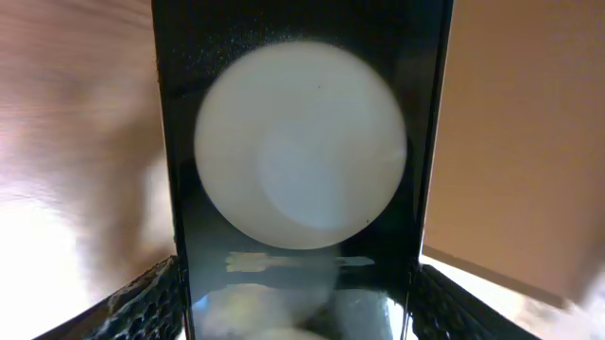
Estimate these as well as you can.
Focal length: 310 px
[request] Q: how far are the fingertips from the phone in meters?
[reply] 0.042 m
